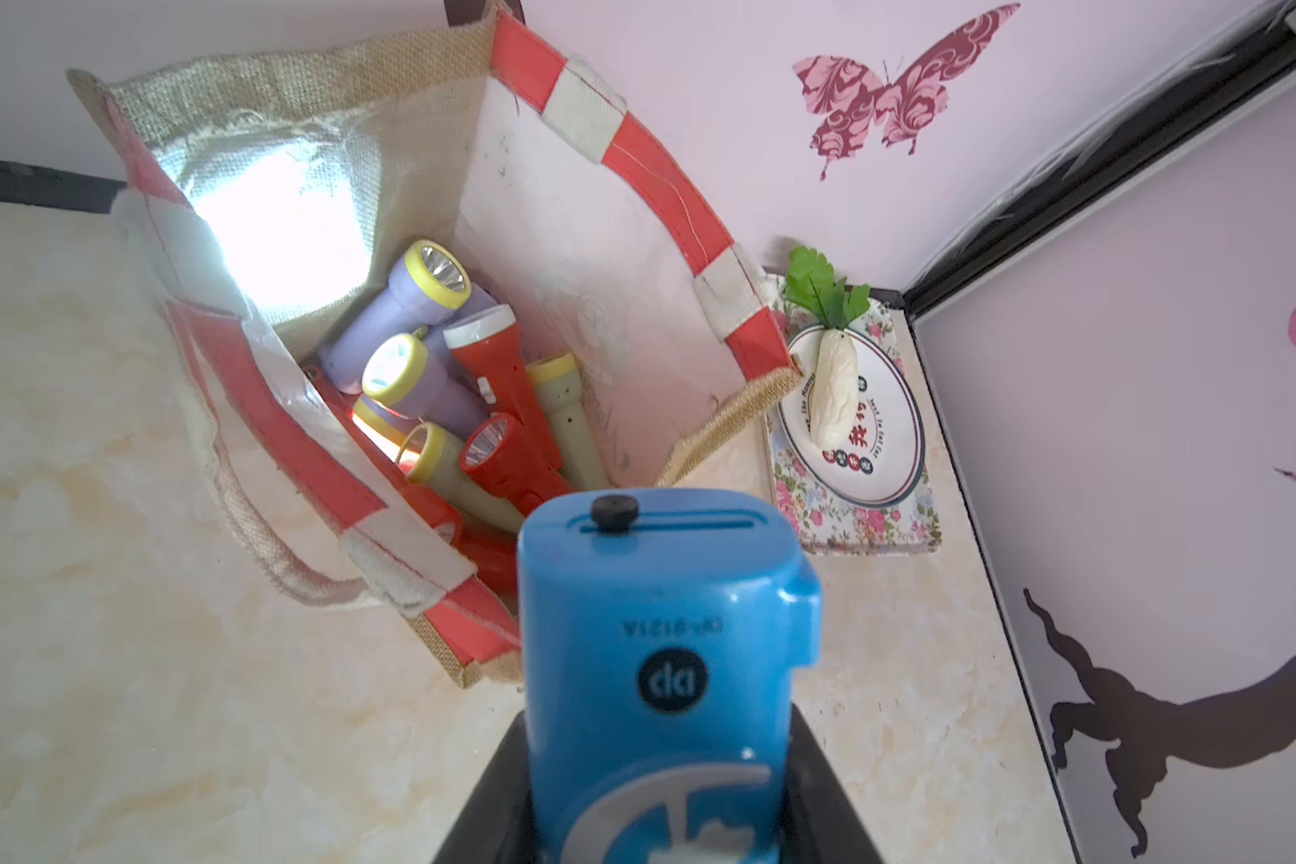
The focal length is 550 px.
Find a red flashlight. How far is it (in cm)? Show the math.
Position in the image: (500, 460)
Edge pixels: (485, 489), (538, 448)
Span in pixels = sqrt((538 - 485)^2 + (489 - 448)^2) = 67 px
Physical span: about 4.1 cm
Depth = focal length * physical span / span in pixels = 550 * 4.1 / 67 = 33.7 cm
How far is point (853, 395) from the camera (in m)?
0.56
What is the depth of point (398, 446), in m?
0.36
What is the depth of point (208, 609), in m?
0.34
